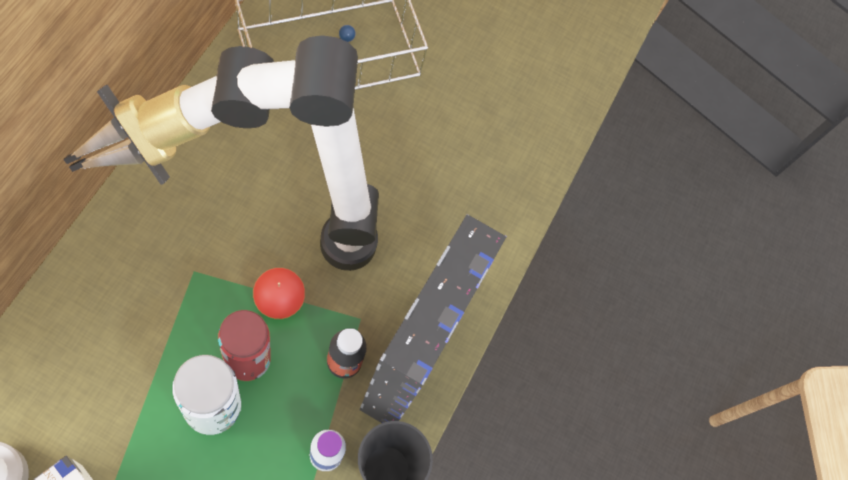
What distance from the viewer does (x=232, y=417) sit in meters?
1.14

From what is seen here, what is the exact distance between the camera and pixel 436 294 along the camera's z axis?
99.0 cm

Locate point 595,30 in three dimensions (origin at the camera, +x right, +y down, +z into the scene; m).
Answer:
(0.283, -0.345, 1.495)

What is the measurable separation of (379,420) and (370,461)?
0.05 metres

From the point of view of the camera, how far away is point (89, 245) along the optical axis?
4.069 feet

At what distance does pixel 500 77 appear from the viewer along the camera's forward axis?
4.709 ft

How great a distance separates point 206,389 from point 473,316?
40.2 cm

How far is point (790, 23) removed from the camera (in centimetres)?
278.0

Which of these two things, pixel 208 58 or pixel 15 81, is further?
pixel 208 58

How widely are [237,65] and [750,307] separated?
6.017ft

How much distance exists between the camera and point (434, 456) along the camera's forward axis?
2145 millimetres

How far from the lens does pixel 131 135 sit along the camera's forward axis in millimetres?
1035

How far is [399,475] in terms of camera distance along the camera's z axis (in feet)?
3.89

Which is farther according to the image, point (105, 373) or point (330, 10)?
point (330, 10)

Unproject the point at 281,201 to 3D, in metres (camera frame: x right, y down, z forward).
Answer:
(-0.205, -0.055, 1.305)

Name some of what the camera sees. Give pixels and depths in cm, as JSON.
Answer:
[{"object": "bottle", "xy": [346, 353], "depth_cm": 113.4}]

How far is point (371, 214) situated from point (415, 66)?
0.35 metres

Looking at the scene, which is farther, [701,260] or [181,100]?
[701,260]
